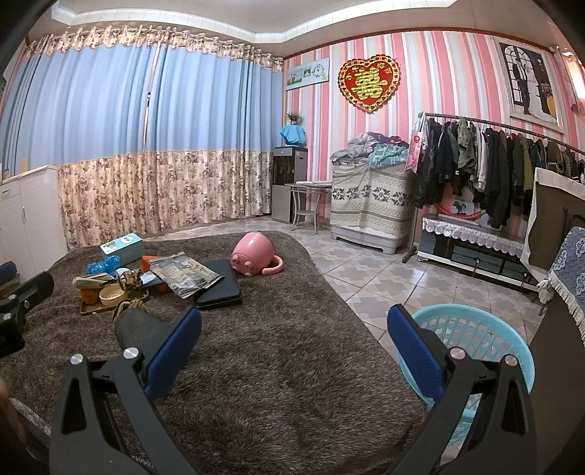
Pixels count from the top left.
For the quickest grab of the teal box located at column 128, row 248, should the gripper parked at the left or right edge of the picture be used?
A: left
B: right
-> A
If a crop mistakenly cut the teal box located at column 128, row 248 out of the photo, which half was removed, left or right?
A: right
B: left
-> B
